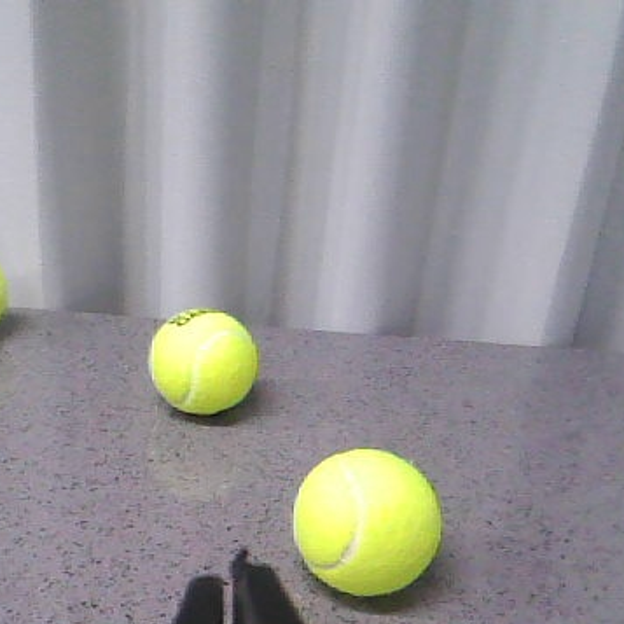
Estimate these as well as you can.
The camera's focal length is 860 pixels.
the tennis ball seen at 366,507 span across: 6.5 cm
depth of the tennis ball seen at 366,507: 36.8 cm
